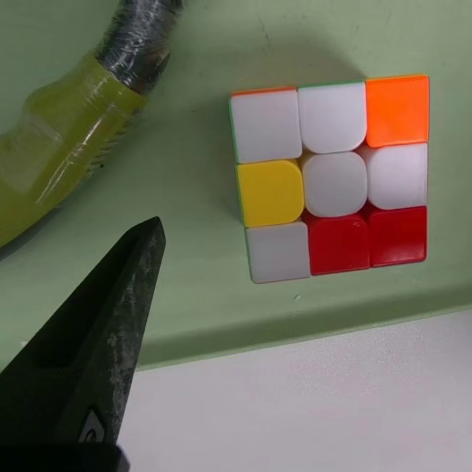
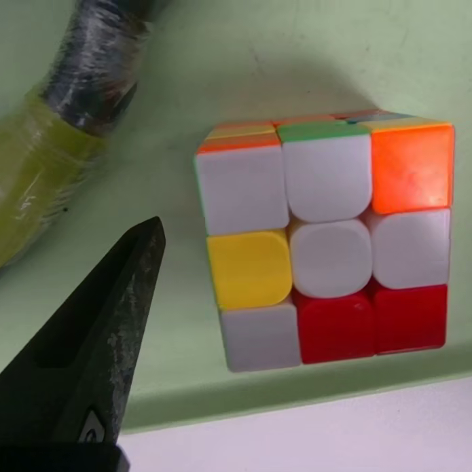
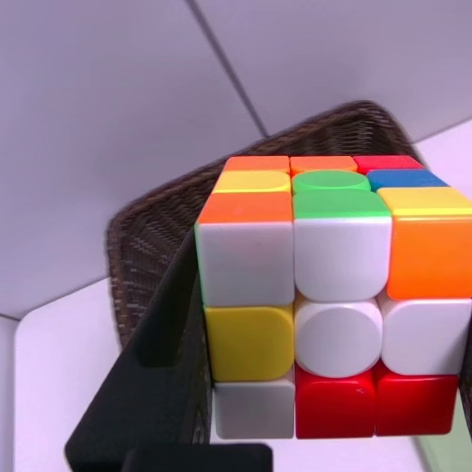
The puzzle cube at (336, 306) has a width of 2 centimetres.
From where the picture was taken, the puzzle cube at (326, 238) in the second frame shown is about 10 centimetres away.
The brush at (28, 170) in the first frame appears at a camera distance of 14 centimetres.
